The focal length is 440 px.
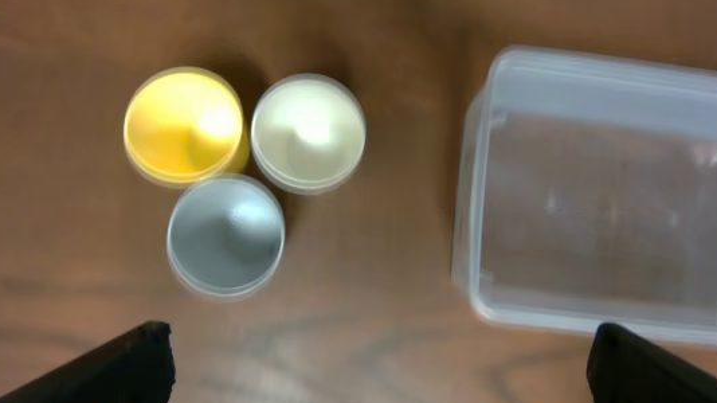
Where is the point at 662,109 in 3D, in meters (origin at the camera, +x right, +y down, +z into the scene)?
(0.249, -0.075, 0.343)

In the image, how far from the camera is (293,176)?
319 millimetres

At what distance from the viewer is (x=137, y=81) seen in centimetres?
38.0

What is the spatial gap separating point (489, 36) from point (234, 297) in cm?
32.5

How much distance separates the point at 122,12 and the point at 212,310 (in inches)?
10.67

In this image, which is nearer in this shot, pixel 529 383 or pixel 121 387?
pixel 121 387

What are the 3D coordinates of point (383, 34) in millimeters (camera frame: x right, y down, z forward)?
(23, -152, 393)

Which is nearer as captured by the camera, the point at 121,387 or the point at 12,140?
the point at 121,387

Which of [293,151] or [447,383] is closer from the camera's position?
[293,151]

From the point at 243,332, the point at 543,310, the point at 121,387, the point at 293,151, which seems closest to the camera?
the point at 121,387

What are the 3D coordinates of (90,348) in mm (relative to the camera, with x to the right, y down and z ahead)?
(-217, 119, 362)

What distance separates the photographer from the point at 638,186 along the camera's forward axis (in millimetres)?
390

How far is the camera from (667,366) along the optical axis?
0.230 feet

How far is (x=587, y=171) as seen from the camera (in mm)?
389

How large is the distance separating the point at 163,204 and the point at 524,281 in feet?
1.042

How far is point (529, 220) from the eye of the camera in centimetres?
38.3

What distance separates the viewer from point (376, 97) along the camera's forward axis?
388mm

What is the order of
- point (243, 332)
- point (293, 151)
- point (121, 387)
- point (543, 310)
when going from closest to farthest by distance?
1. point (121, 387)
2. point (543, 310)
3. point (293, 151)
4. point (243, 332)

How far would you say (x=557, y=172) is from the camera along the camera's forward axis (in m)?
0.388

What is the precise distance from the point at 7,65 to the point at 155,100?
17.7 centimetres

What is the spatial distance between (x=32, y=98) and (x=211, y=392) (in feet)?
0.950

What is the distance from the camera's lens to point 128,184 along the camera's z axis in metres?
0.373

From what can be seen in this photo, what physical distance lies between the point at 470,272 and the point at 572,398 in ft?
0.626
